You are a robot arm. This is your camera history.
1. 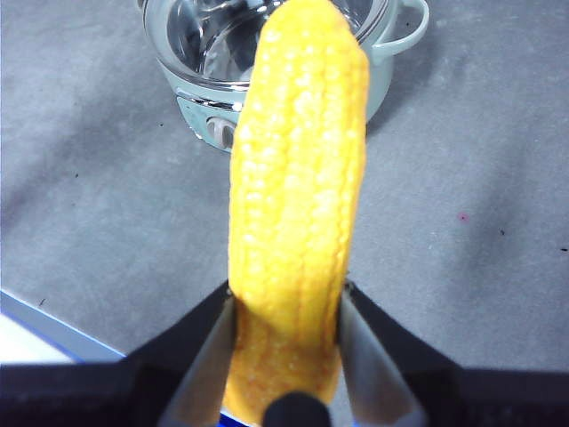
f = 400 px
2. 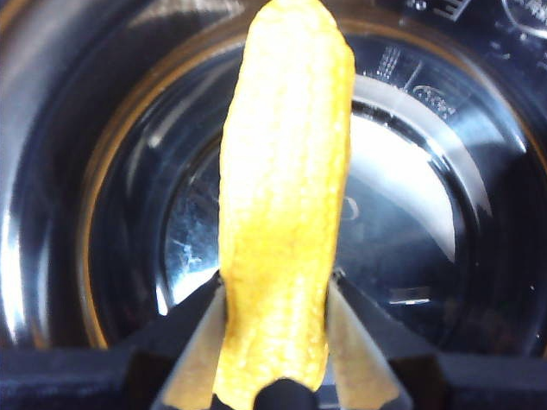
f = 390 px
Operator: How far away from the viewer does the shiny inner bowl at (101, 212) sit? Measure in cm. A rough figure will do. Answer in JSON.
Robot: {"estimate_cm": 16}
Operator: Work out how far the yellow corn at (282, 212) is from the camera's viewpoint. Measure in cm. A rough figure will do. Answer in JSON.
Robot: {"estimate_cm": 11}
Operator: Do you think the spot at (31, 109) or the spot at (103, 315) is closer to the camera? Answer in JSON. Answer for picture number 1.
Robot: {"estimate": "spot at (103, 315)"}
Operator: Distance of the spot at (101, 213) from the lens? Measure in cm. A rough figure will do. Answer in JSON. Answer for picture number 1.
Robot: {"estimate_cm": 47}
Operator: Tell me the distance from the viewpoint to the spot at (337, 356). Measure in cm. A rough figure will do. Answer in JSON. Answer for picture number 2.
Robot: {"estimate_cm": 11}
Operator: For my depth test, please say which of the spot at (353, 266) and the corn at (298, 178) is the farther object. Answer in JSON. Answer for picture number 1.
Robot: {"estimate": "spot at (353, 266)"}
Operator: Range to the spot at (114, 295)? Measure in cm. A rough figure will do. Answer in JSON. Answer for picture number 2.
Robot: {"estimate_cm": 17}
